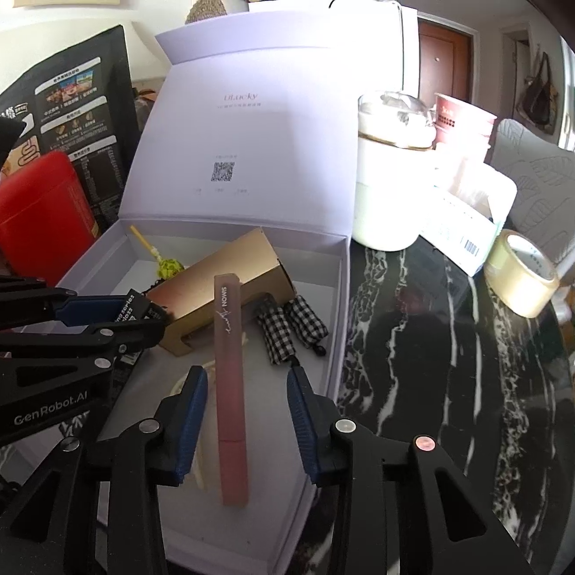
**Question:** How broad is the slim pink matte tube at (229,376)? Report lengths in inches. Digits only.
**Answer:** 0.6

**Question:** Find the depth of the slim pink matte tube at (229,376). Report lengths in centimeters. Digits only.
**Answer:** 13.8

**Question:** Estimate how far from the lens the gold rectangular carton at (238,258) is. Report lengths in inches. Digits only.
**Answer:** 6.8

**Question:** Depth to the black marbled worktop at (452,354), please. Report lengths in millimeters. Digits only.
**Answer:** 175

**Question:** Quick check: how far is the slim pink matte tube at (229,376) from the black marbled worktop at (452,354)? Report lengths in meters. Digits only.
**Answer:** 0.182

